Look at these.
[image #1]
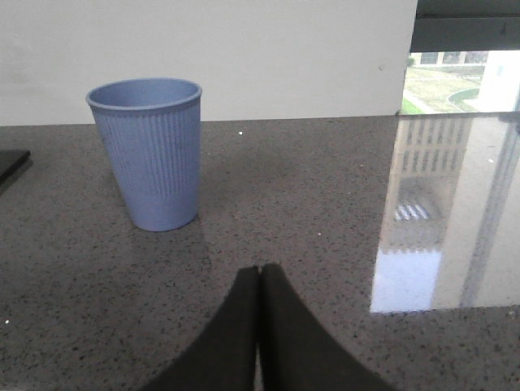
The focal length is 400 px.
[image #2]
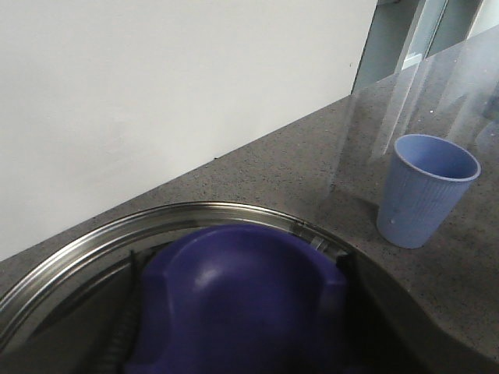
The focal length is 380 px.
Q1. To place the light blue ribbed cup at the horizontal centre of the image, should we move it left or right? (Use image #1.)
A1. right

